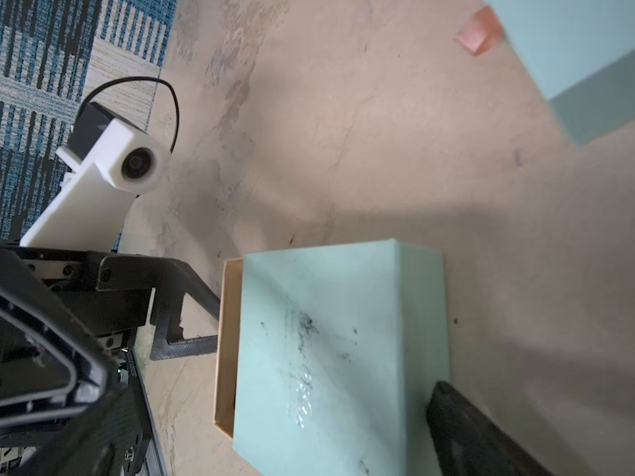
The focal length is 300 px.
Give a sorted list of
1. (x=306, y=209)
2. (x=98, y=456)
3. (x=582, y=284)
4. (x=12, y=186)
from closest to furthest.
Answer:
(x=98, y=456), (x=582, y=284), (x=306, y=209), (x=12, y=186)

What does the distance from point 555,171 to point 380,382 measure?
8.6 centimetres

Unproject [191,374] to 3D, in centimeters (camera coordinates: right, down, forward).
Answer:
(-11.5, 11.5, 26.6)

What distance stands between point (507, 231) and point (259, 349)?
0.113 m

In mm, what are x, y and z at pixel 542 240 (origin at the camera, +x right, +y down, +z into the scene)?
(72, 1, 109)

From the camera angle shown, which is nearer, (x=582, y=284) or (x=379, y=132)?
(x=582, y=284)

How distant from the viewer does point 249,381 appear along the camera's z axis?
149 mm

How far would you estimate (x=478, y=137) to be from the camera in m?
0.126

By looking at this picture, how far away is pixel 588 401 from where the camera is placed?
9.8cm

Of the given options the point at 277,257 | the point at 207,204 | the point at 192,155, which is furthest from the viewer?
the point at 192,155

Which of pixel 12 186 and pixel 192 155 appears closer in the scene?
pixel 192 155

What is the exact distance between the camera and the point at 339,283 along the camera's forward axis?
11.9 cm

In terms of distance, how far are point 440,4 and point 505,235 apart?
0.338 ft

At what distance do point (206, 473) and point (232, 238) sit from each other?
16.9 centimetres

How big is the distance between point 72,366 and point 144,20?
2.025 feet

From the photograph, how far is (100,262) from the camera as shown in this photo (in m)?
0.163

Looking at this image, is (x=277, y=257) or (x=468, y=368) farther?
(x=277, y=257)

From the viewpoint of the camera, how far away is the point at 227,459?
214mm

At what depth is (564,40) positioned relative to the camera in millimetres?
79

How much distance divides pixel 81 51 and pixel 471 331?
65.7 cm

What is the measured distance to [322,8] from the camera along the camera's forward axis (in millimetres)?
201

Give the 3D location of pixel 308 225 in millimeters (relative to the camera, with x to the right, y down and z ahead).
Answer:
(-6, -7, 185)

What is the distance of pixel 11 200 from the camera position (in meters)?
0.466
